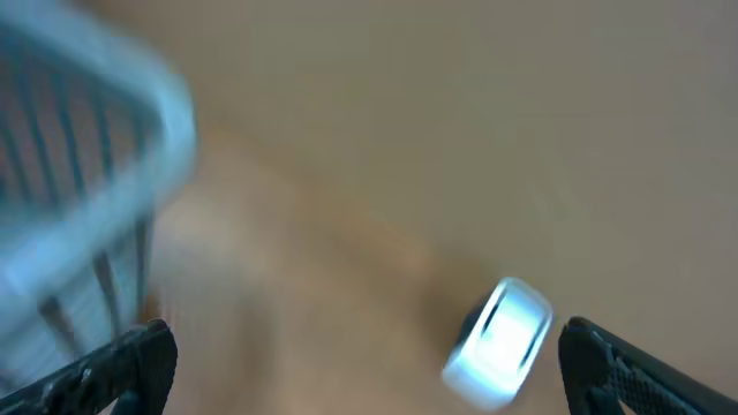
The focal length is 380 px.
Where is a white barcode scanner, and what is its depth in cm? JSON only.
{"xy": [497, 344], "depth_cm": 49.5}
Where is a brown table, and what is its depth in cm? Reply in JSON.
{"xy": [462, 137], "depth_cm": 46.4}
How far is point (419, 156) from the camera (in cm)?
50.9
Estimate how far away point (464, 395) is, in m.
0.513
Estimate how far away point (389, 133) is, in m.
0.504
